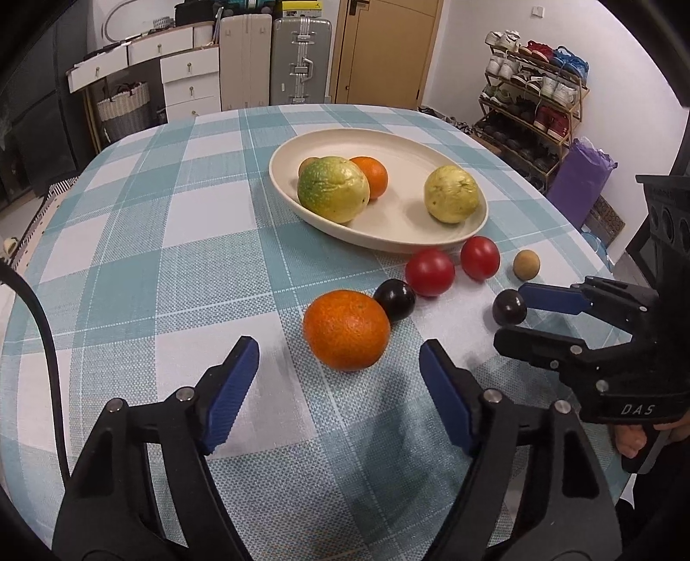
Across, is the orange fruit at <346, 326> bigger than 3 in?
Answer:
nope
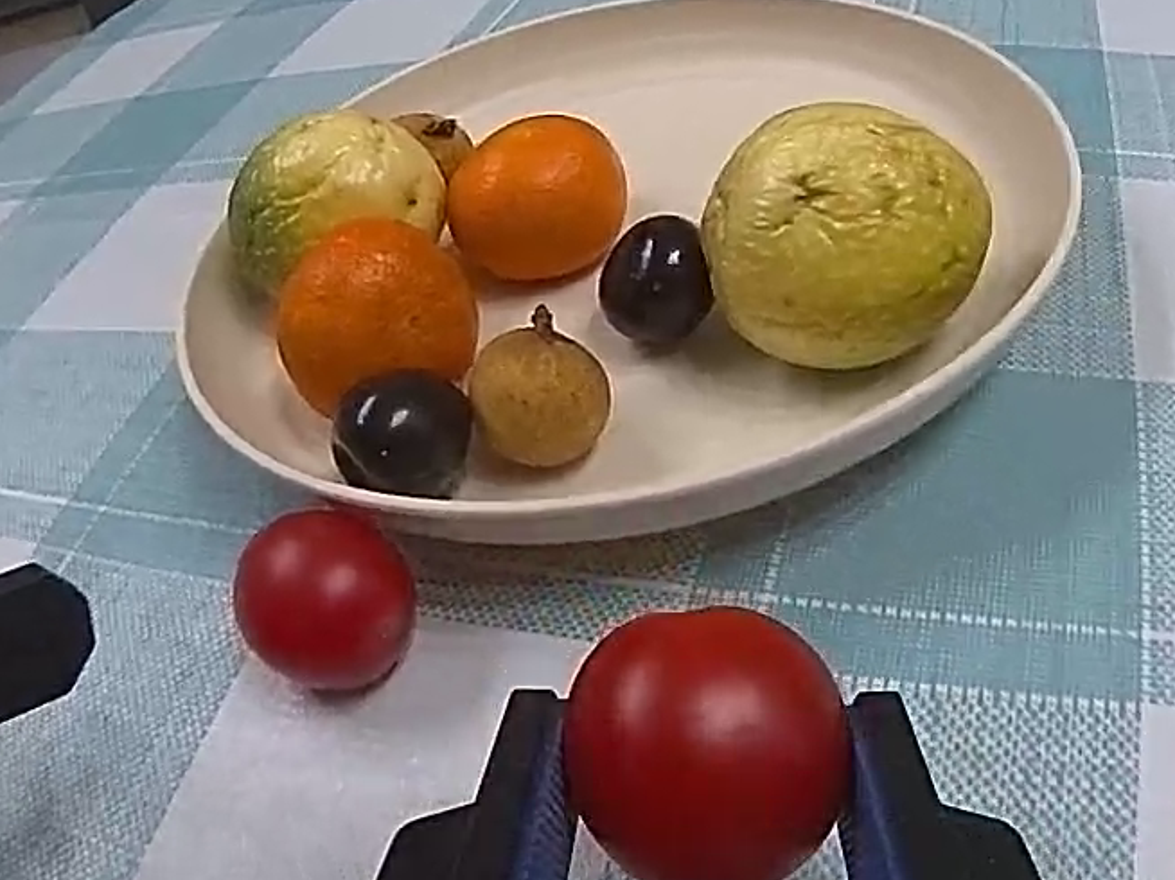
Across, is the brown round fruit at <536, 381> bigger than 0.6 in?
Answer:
yep
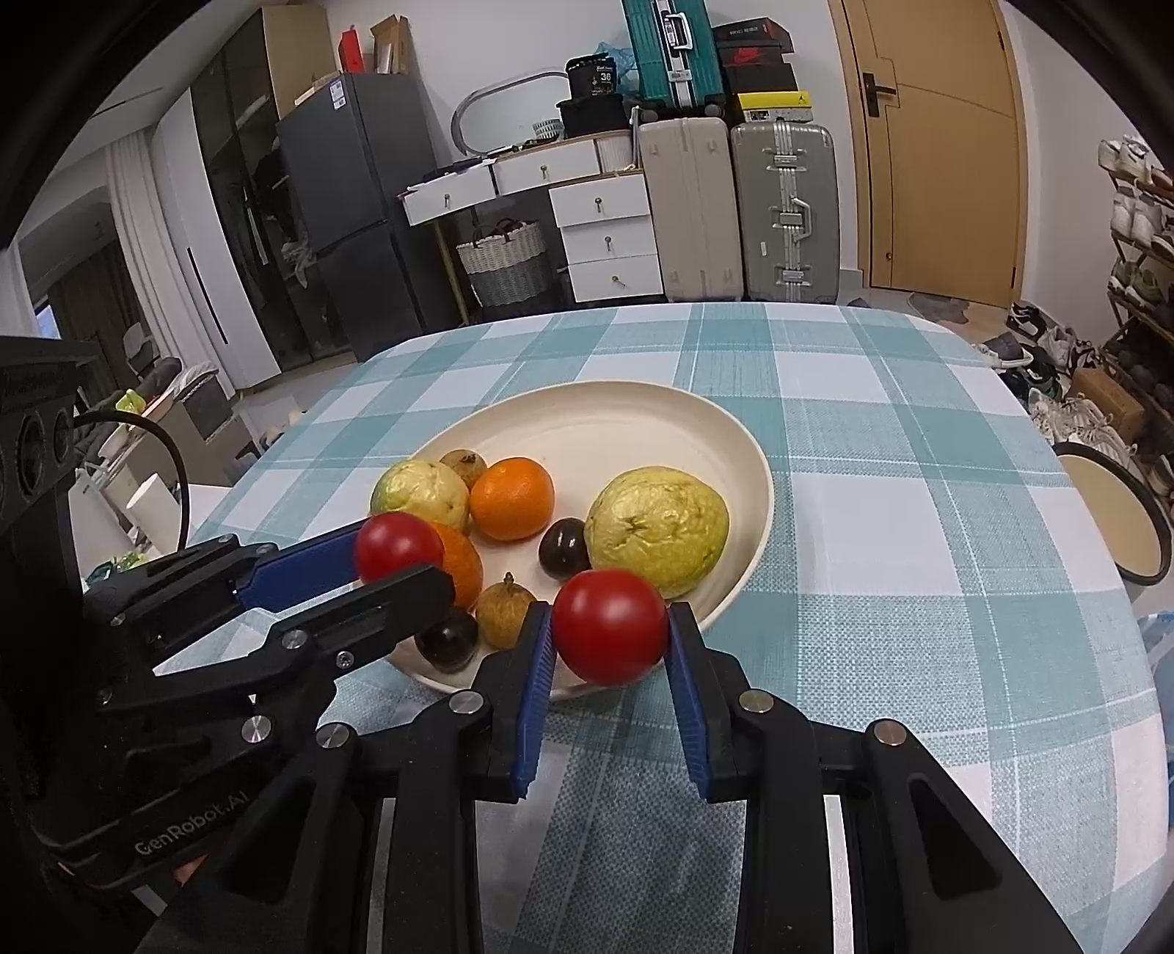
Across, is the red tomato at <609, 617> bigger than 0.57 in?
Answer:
yep
